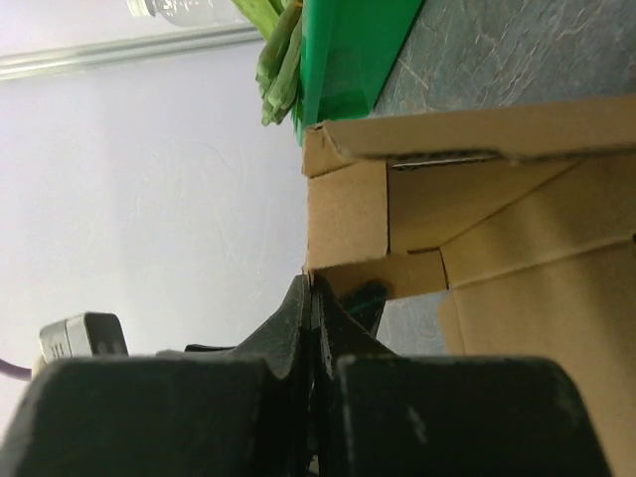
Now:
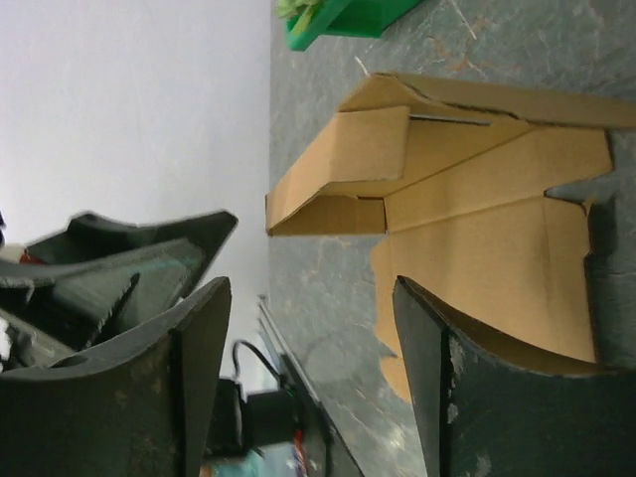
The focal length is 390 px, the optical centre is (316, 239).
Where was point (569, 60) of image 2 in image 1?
[486, 77]
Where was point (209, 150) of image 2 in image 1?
[284, 253]
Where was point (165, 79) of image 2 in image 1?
[237, 203]
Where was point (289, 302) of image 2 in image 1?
hidden
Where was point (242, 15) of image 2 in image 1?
[290, 134]
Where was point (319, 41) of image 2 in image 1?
hidden
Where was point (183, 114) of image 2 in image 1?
[256, 228]
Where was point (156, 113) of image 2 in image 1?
[235, 232]
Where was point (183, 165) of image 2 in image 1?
[264, 271]
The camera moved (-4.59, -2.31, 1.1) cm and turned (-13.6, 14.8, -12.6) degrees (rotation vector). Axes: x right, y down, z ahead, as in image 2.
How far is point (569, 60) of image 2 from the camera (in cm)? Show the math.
Same point in image 1: (486, 77)
Lens distortion: small
Corrected for the turn = (486, 77) rotated by (13.6, -14.8, 12.6) degrees = (431, 10)
Shift in x = 431 - 569 = -138 px
Pixels from centre = 431 - 316 = 115 px
Depth = (focal length * move right - pixels from centre * move ahead) / shift = (390 * (-4.59) - 115 * 1.1) / (-138) = (-1790.1 - 126.5) / (-138) = -1916.6 / (-138) = 13.9 cm
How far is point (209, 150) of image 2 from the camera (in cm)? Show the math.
Same point in image 1: (284, 253)
Lens distortion: small
Corrected for the turn = (284, 253) rotated by (13.6, -14.8, 12.6) degrees = (185, 138)
Shift in x = 185 - 209 = -24 px
Pixels from centre = 185 - 316 = -131 px
Depth = (focal length * move right - pixels from centre * move ahead) / shift = (390 * (-4.59) - (-131) * 1.1) / (-24) = (-1790.1 - (-144.1)) / (-24) = -1646 / (-24) = 68.6 cm
